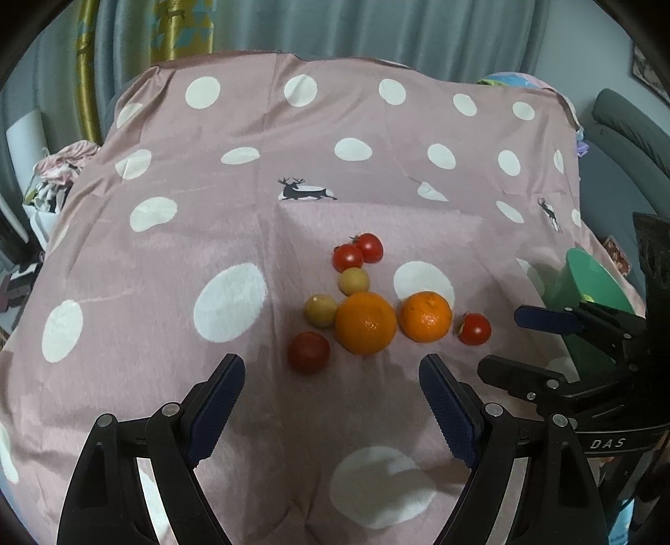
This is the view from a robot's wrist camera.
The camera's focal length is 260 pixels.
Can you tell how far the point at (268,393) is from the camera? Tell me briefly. About 13.9 centimeters.
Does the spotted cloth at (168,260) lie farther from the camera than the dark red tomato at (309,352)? yes
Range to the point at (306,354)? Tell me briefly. Maybe 16.6 centimeters.
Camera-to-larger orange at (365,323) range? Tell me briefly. That's 17.1 centimeters.
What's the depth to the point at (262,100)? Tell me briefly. Roughly 37.4 centimeters.
